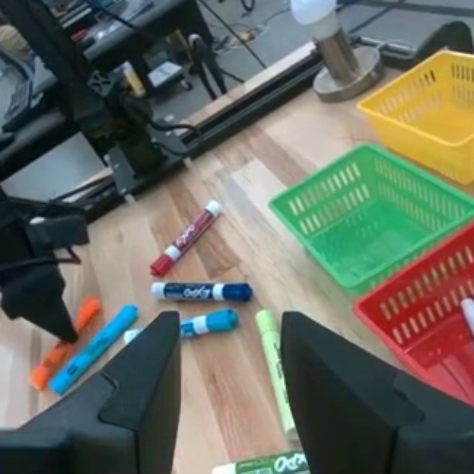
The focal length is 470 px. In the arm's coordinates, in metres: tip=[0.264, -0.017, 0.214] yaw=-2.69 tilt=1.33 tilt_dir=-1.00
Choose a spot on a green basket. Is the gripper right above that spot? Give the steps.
Green basket: pixel (374, 209)
Going straight down, the gripper lands: below the picture
Error right in the picture ≈ 0.086 m
Error up in the picture ≈ 0.319 m
Picture right, in the arm's axes = (cos(yaw), sin(yaw)) = (cos(-2.69), sin(-2.69)) = (-0.900, -0.436)
Picture up, in the arm's axes = (-sin(yaw), cos(yaw)) = (0.436, -0.900)
Move = error right · picture right + error up · picture up = 0.086 · (-0.900, -0.436) + 0.319 · (0.436, -0.900) = (0.062, -0.325) m
New position = tip + move = (0.264, -0.017) + (0.062, -0.325) = (0.326, -0.342) m
Length of the move = √(0.062² + (-0.325)²) = 0.331 m
Lined up (within 0.02 m)? 0.331 ≥ 0.02, so no
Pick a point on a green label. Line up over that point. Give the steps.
Green label: pixel (263, 468)
Going straight down, the gripper lands: below the picture
Error right in the picture ≈ -0.060 m
Error up in the picture ≈ 0.088 m
Picture right, in the arm's axes = (cos(yaw), sin(yaw)) = (cos(-2.69), sin(-2.69)) = (-0.900, -0.436)
Picture up, in the arm's axes = (-sin(yaw), cos(yaw)) = (0.436, -0.900)
Move = error right · picture right + error up · picture up = -0.060 · (-0.900, -0.436) + 0.088 · (0.436, -0.900) = (0.092, -0.053) m
New position = tip + move = (0.264, -0.017) + (0.092, -0.053) = (0.356, -0.070) m
Length of the move = √(0.092² + (-0.053)²) = 0.106 m
Already lined up (within 0.02 m)? 0.106 ≥ 0.02, so no
